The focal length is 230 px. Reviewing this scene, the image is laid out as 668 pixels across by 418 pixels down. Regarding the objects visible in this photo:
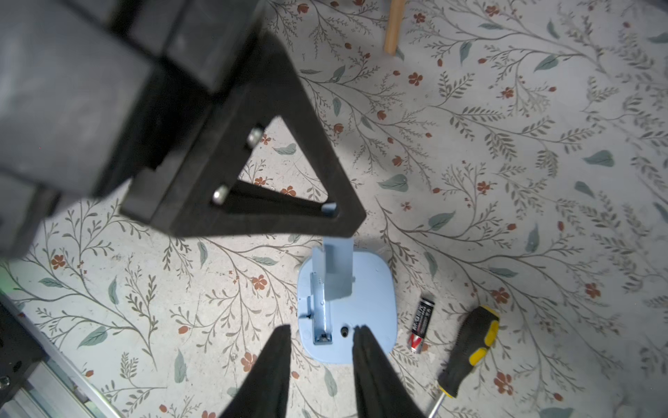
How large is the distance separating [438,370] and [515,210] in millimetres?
177

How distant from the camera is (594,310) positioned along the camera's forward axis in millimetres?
234

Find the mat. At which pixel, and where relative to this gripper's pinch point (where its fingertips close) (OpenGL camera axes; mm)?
[506, 181], offset (203, 75, -165)

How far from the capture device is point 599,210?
25.0 centimetres

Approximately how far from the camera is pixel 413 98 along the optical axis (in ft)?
0.924

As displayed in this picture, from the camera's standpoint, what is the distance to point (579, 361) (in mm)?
228

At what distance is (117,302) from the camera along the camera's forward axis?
255mm

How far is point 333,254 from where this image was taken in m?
0.114

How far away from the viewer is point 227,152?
0.065 m

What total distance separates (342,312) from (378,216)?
0.338ft

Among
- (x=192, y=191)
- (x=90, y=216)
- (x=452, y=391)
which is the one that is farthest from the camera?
(x=90, y=216)

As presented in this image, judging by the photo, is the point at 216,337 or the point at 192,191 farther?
the point at 216,337

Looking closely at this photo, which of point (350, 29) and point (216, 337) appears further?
point (350, 29)

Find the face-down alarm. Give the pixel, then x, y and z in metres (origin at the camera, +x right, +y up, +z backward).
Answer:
[372,289], at (0.044, -0.071, -0.211)

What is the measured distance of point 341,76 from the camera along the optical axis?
0.954ft

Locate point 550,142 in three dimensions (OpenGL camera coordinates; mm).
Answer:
(257, 65, -265)

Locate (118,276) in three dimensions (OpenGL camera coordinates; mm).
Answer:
(-228, -74, -259)

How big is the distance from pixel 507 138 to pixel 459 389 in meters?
0.255

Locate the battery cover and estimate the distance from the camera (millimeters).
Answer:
[338,269], 117 millimeters

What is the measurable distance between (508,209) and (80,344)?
47.9cm
